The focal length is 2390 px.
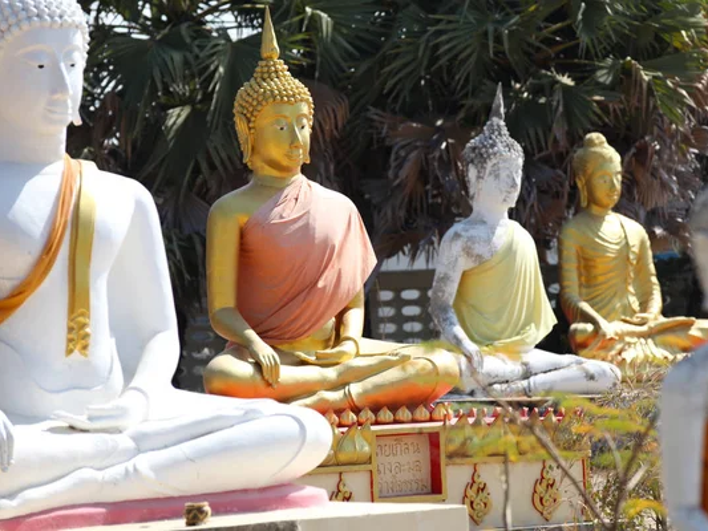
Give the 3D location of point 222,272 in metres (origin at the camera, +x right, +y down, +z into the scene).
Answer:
(-0.60, 0.03, 10.95)

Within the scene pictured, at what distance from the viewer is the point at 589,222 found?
16183 millimetres

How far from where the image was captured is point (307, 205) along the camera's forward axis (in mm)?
11251

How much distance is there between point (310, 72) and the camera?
1889cm

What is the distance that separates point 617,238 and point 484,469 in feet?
15.9

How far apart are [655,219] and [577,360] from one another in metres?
5.39

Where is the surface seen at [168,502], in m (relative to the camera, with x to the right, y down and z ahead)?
(-0.63, 0.80, 8.05)

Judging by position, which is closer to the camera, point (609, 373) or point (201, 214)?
point (609, 373)

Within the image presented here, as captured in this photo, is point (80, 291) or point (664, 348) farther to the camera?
point (664, 348)

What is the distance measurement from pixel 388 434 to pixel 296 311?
2.34 ft

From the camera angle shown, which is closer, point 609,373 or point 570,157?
point 609,373

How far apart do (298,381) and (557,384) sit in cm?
359

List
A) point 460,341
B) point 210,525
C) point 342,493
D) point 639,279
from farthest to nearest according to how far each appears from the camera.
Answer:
point 639,279 > point 460,341 > point 342,493 > point 210,525

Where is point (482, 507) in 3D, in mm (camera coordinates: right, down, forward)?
(624, 1175, 11573)

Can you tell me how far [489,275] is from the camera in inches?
551

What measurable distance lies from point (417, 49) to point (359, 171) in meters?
1.76

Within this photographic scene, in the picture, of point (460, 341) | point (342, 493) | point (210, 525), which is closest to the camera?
point (210, 525)

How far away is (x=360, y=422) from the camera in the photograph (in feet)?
36.0

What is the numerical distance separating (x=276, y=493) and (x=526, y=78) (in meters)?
11.1

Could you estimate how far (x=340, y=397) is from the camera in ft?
36.0

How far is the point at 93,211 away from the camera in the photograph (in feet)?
27.6

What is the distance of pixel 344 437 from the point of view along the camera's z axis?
35.7ft

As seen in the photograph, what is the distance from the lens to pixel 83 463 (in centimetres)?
791
